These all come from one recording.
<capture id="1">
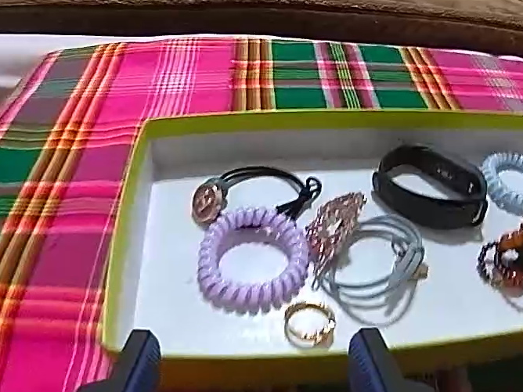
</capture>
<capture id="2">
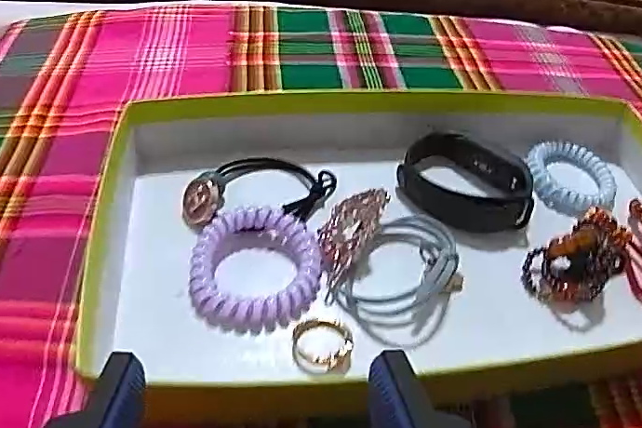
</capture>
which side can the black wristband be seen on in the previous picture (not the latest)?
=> right
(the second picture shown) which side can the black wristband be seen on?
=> right
